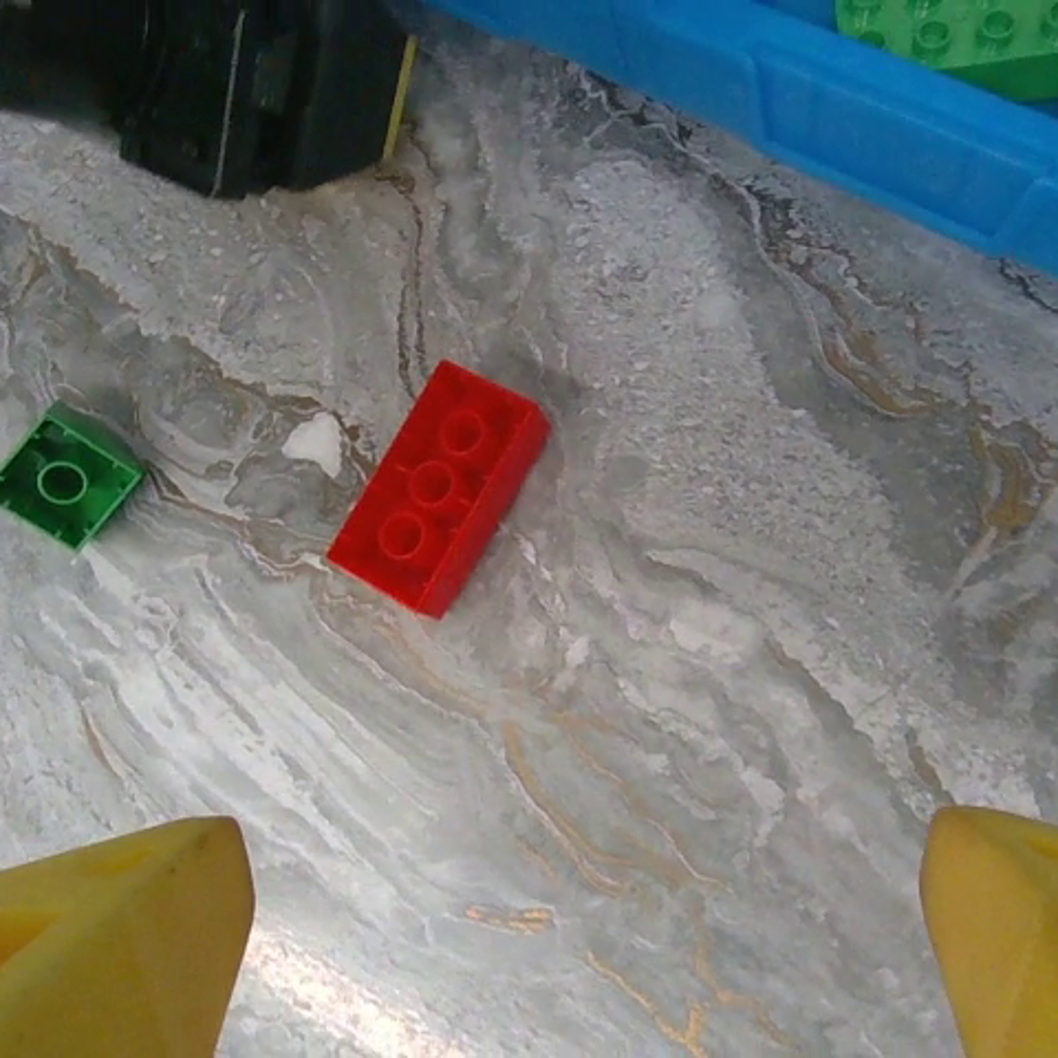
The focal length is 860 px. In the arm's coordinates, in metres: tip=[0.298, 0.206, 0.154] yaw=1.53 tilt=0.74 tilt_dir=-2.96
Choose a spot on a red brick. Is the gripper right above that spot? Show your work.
Red brick: at (439, 486)
Spot straight below the gripper: (691, 804)
Offset right in the image ≈ -0.062 m
Offset up in the image ≈ 0.085 m
Image right, in the arm's axes = (cos(yaw), sin(yaw)) = (cos(1.53), sin(1.53)) = (0.041, 0.999)
Image up, in the arm's axes = (-sin(yaw), cos(yaw)) = (-0.999, 0.041)
Move = offset right * image right + offset up * image up = -0.062 * (0.041, 0.999) + 0.085 * (-0.999, 0.041) = (-0.087, -0.058) m
Target = tip + move = (0.298, 0.206) + (-0.087, -0.058) = (0.211, 0.148) m
Distance to move = sqrt((-0.087)^2 + (-0.058)^2) = 0.105 m
Lined up (within 0.02 m)? 0.105 >= 0.02, so no
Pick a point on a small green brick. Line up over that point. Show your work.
Small green brick: at (62, 474)
Spot straight below the gripper: (691, 804)
Offset right in the image ≈ -0.184 m
Offset up in the image ≈ 0.098 m
Image right, in the arm's axes = (cos(yaw), sin(yaw)) = (cos(1.53), sin(1.53)) = (0.041, 0.999)
Image up, in the arm's axes = (-sin(yaw), cos(yaw)) = (-0.999, 0.041)
Move = offset right * image right + offset up * image up = -0.184 * (0.041, 0.999) + 0.098 * (-0.999, 0.041) = (-0.105, -0.180) m
Target = tip + move = (0.298, 0.206) + (-0.105, -0.180) = (0.193, 0.026) m
Distance to move = sqrt((-0.105)^2 + (-0.180)^2) = 0.208 m
Lined up already (within 0.02 m)? 0.208 >= 0.02, so no
